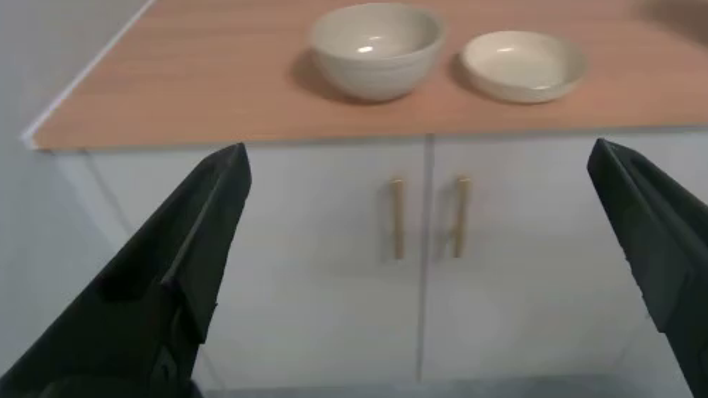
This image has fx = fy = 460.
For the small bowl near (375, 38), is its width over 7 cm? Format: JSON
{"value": true}

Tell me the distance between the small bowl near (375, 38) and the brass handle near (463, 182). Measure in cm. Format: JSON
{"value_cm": 20.6}

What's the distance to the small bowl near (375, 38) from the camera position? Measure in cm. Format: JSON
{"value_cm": 56.7}

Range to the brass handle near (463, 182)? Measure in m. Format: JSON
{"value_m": 0.565}

